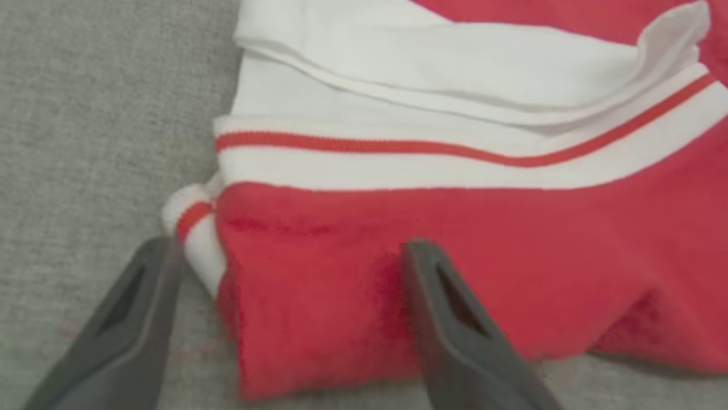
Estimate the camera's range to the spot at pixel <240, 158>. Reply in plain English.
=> 116 mm, roughly.
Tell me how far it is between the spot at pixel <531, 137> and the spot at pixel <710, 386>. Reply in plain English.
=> Looks like 73 mm.
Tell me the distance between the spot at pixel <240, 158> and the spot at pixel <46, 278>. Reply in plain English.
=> That's roughly 42 mm.
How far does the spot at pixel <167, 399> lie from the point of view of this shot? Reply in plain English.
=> Depth: 95 mm.
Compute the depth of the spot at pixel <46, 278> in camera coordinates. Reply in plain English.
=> Roughly 100 mm from the viewpoint.
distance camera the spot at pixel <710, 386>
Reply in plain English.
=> Roughly 142 mm from the viewpoint.
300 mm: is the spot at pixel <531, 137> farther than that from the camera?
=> nope
